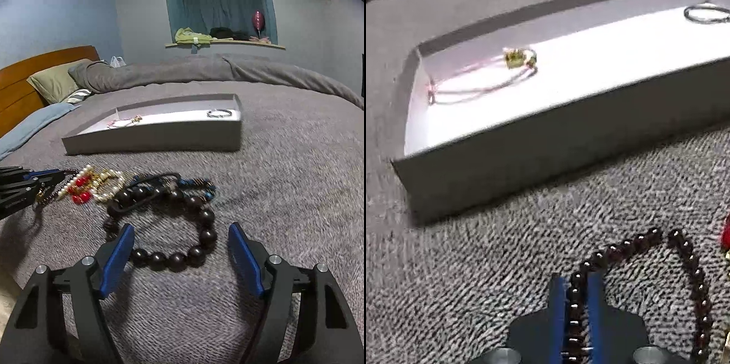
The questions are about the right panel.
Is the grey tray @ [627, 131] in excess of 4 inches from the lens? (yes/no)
Yes.
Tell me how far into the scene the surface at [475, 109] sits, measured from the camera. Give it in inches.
9.6 inches.
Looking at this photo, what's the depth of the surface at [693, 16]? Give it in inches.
11.7 inches.
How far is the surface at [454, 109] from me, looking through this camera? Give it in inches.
9.9 inches.
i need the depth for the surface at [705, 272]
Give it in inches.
4.6 inches.
